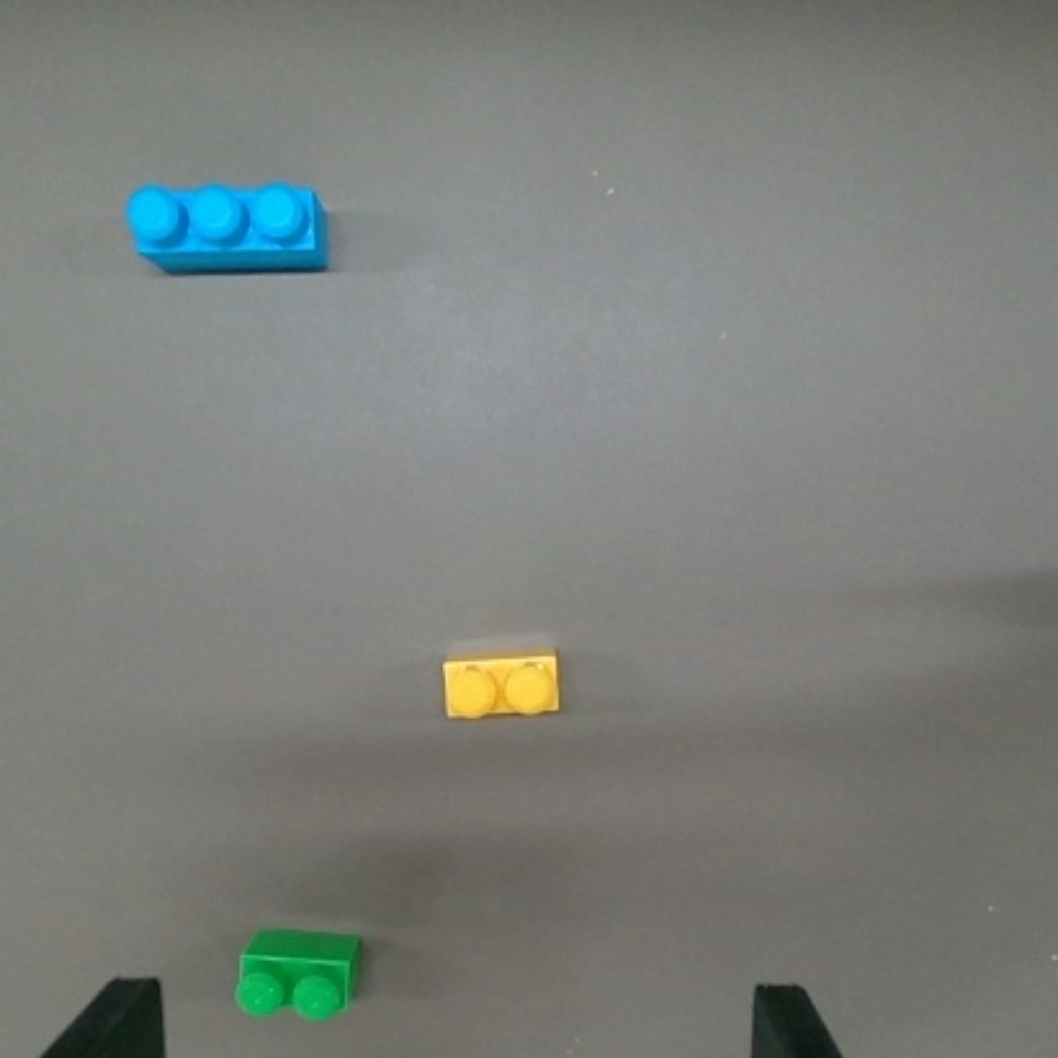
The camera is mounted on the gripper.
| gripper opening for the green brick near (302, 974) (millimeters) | 67 |
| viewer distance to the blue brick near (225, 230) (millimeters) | 508 |
